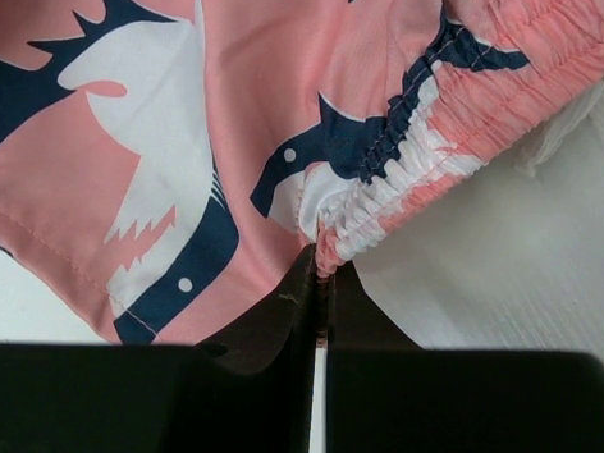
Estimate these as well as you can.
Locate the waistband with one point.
x=476, y=108

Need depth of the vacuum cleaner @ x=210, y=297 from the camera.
Vacuum cleaner not found.

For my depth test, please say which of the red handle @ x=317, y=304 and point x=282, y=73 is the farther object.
Red handle not found.

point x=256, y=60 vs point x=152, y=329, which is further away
Point x=152, y=329.

